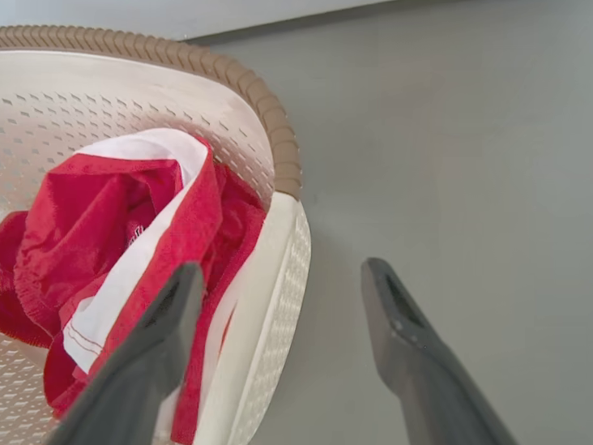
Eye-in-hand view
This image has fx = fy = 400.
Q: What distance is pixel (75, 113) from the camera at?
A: 10in.
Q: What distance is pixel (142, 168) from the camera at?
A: 10in.
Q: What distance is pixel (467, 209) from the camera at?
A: 11in.
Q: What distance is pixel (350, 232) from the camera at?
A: 12in.
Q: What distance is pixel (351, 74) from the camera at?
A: 12in.
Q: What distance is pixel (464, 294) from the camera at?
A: 11in.
